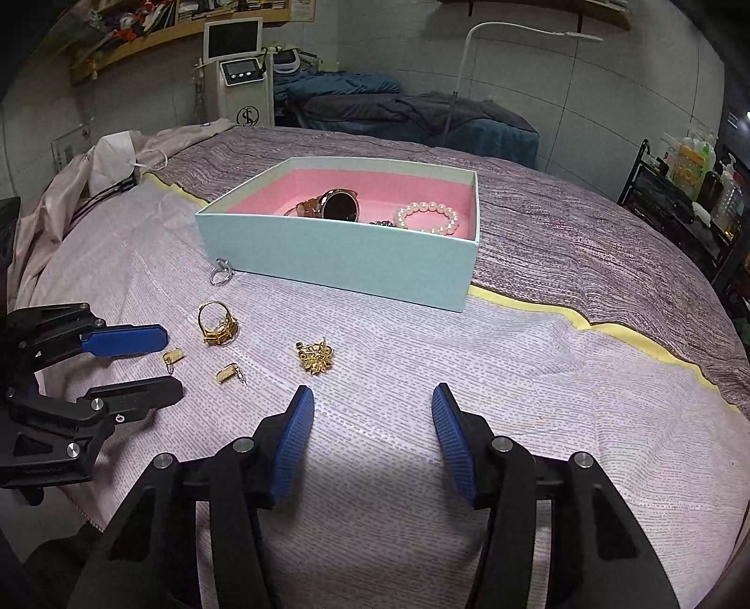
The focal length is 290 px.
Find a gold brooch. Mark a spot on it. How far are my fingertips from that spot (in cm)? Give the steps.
Where the fingertips would meet: pixel (377, 395), depth ≈ 12.9 cm
Gold brooch: pixel (316, 358), depth ≈ 13.8 cm
Ahead = object depth - fingertip depth = 13.8 - 12.9 = 0.9 cm
Right of the fingertips ≈ -3.0 cm
Down from the fingertips ≈ -1.6 cm
Distance = sqrt(ahead^2 + right^2 + down^2) = sqrt(0.9^2 + (-3.0)^2 + (-1.6)^2) = 3.5 cm
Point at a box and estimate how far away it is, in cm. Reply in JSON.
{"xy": [246, 229], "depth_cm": 17.1}
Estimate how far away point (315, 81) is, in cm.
128.8
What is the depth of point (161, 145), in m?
0.427
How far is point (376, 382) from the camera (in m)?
0.134
